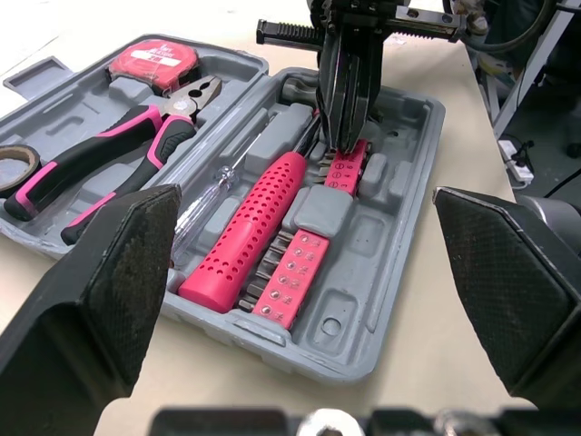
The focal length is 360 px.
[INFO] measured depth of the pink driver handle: 6.2 in
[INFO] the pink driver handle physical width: 0.8 in
